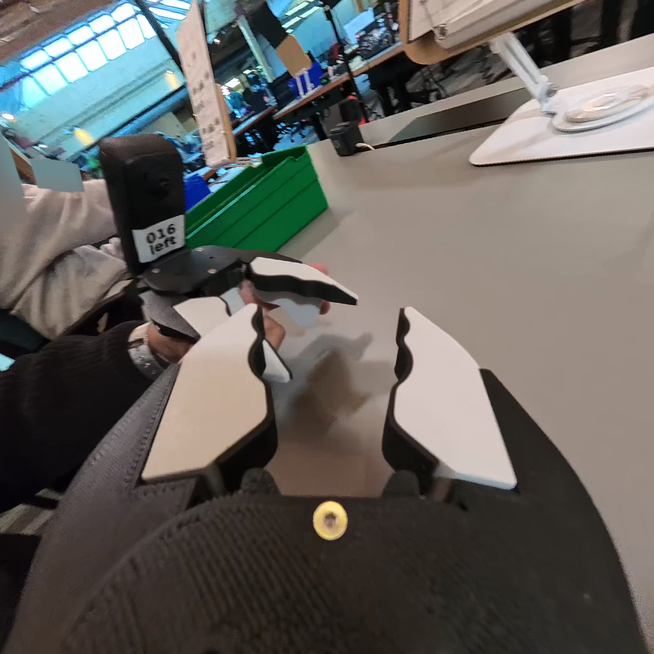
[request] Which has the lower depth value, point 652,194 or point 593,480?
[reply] point 593,480
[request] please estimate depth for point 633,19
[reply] 1352mm
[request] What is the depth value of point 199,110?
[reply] 1157mm
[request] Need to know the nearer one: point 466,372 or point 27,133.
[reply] point 466,372
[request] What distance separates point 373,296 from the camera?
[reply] 287mm
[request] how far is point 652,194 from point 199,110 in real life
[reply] 1448mm
